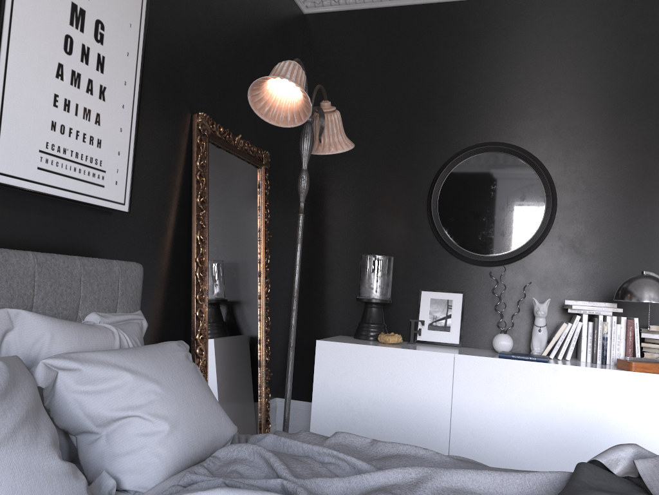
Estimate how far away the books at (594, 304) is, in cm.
378.4
